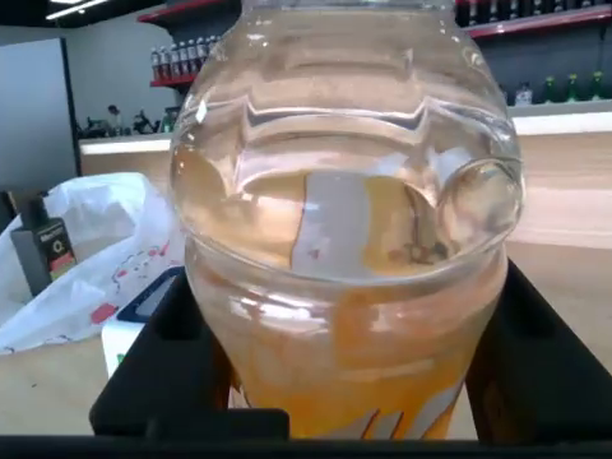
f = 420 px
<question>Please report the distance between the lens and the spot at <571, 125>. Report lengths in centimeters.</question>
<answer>roughly 45.6 centimetres</answer>
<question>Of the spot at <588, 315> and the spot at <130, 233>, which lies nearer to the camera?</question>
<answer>the spot at <588, 315></answer>
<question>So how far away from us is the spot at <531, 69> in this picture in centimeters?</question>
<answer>roughly 179.6 centimetres</answer>
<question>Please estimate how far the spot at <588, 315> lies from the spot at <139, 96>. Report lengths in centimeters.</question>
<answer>roughly 381.9 centimetres</answer>
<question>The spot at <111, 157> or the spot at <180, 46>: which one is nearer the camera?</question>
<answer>the spot at <111, 157></answer>
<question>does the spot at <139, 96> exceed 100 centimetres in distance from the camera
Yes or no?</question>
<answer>yes</answer>
